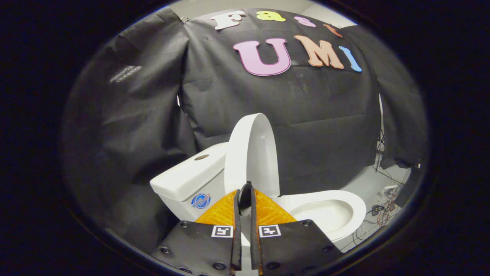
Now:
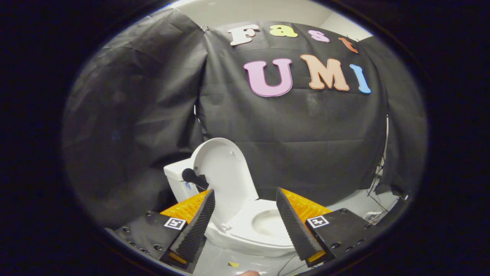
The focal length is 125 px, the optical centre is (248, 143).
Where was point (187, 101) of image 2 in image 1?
[167, 90]
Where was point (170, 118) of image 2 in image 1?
[149, 111]
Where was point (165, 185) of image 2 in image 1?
[160, 206]
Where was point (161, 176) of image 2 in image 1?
[151, 195]
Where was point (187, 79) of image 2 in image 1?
[166, 64]
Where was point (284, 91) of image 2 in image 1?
[284, 68]
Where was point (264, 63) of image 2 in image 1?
[256, 42]
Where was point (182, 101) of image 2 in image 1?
[161, 90]
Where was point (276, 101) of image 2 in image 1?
[276, 80]
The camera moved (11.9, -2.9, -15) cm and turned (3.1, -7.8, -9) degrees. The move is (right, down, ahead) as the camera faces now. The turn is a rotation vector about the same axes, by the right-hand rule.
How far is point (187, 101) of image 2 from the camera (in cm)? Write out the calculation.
Match in image 1: (167, 90)
Lens distortion: too large to triangulate
Depth by eye ≈ 68.7 cm
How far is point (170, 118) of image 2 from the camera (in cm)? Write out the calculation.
Match in image 1: (149, 111)
Lens distortion: too large to triangulate
Depth by eye ≈ 56.8 cm
